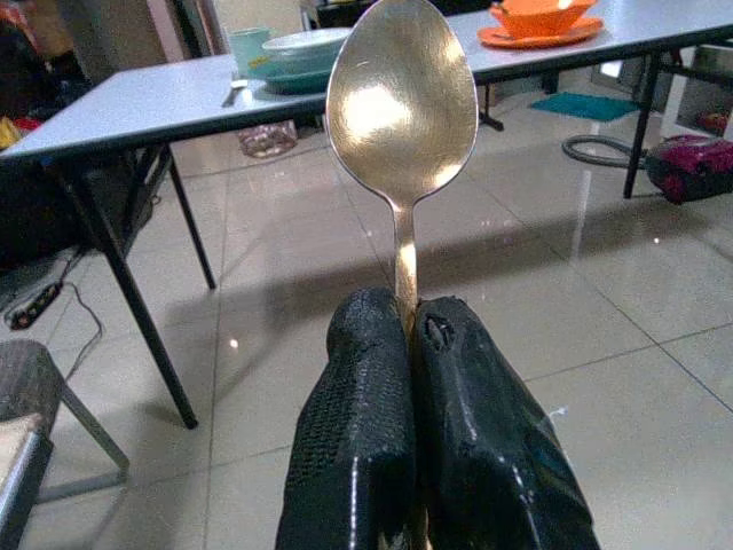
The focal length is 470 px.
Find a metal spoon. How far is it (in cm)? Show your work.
Position in the image: (400, 104)
Opposite edges: (357, 181), (475, 133)
Size in pixels = sqrt((475 - 357)^2 + (181 - 133)^2) = 127 px
Physical size ≈ 3.2 cm
Depth = focal length * physical size / size in pixels = 470 * 3.2 / 127 = 11.8 cm
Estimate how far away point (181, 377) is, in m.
1.101
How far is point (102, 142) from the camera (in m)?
0.637
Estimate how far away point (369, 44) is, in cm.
11.9
